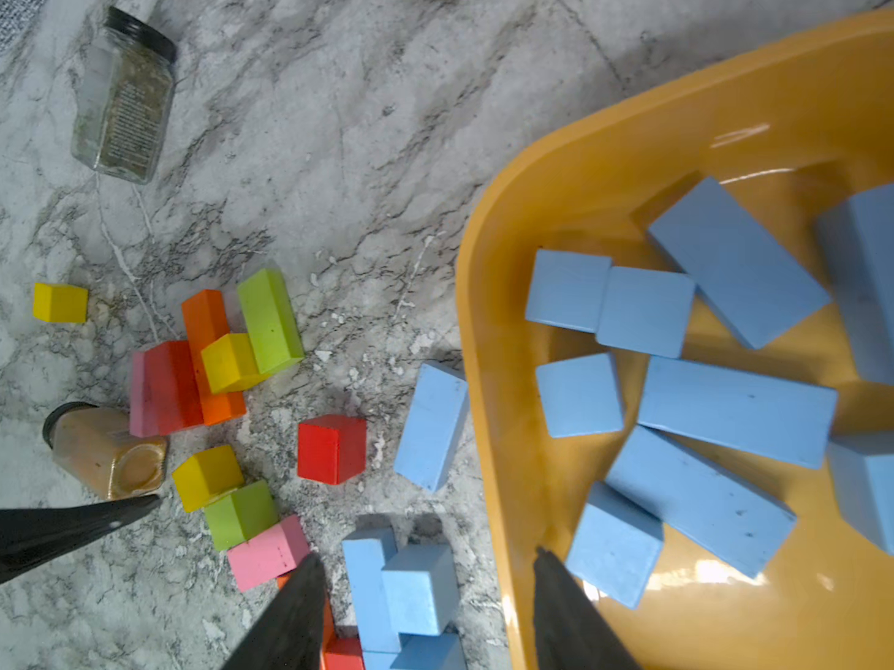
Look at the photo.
<question>Relative to the blue cube at pixel (x=581, y=381), is a leftward gripper move in the camera view a move away from or toward it?</question>
<answer>away from</answer>
<question>From the camera's view, which of left or right makes the statement 'the blue cube at pixel (x=581, y=381) lies to the ___ of the light blue block at pixel (x=740, y=410)' untrue?</question>
<answer>right</answer>
<question>Which way does the light blue block at pixel (x=740, y=410) travel if it's shoved outward, away from the photo's middle, right or left?</question>
<answer>right</answer>
